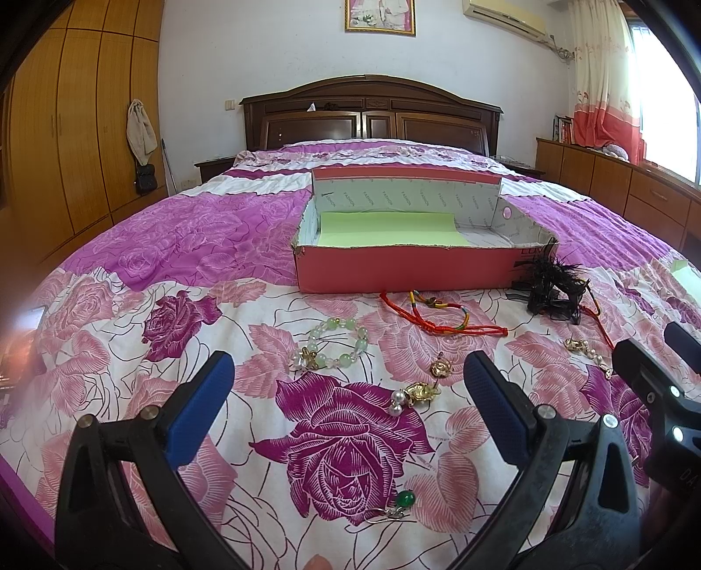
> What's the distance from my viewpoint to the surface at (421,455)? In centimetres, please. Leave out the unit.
11.0
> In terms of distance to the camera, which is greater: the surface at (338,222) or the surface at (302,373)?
surface at (338,222)
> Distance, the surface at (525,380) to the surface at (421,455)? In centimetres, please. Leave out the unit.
9.1
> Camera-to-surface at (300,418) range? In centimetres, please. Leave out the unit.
13.0
